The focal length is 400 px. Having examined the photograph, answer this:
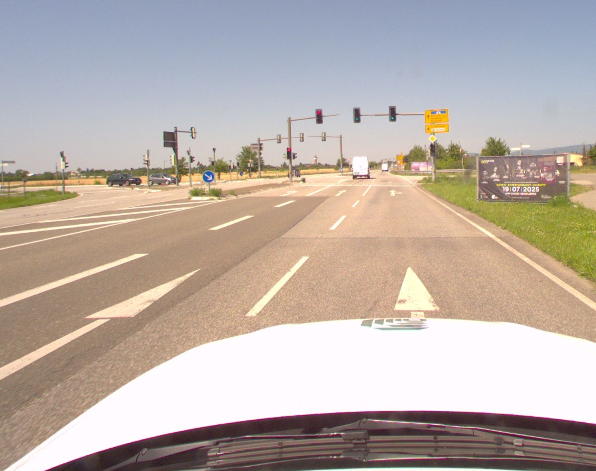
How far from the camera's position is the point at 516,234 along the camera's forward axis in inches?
317

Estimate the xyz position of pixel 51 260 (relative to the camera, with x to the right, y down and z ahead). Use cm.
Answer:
(-404, 33, 819)

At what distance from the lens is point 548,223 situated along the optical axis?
9.03 m

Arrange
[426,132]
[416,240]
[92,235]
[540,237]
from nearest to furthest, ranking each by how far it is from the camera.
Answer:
[540,237]
[416,240]
[92,235]
[426,132]

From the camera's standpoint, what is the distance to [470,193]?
1995 cm

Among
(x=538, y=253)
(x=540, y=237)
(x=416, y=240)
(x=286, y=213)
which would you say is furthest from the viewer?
(x=286, y=213)

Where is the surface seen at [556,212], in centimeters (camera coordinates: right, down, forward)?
(741, -52, 1040)

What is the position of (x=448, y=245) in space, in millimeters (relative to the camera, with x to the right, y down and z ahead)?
(2900, 222, 7468)

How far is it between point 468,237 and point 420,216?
12.8 feet

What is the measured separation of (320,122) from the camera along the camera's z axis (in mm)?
37649

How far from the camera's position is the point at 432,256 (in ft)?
22.1

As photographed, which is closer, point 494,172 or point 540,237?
point 540,237

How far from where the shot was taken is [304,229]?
411 inches

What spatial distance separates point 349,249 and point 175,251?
3.27 meters

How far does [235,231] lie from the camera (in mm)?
10727

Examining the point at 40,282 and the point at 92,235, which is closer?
the point at 40,282

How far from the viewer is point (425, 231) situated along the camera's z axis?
9.34 meters

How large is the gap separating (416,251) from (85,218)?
38.3 ft

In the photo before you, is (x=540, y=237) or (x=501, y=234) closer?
(x=540, y=237)

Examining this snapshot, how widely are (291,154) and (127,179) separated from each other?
28.5 metres

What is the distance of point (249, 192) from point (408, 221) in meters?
14.9

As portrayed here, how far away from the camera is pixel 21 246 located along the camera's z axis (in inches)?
386

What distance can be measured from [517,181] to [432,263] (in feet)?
33.4
